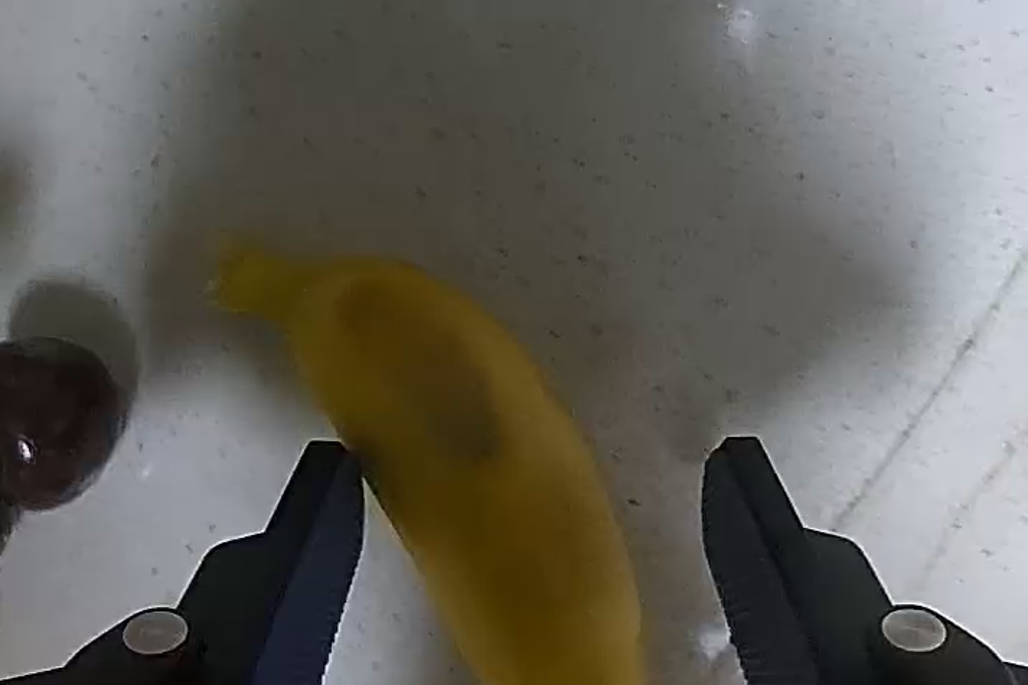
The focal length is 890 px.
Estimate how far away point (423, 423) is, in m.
0.12
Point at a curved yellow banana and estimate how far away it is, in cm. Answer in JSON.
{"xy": [473, 456], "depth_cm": 11.5}
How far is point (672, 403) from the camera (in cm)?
13.9
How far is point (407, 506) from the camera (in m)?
0.12
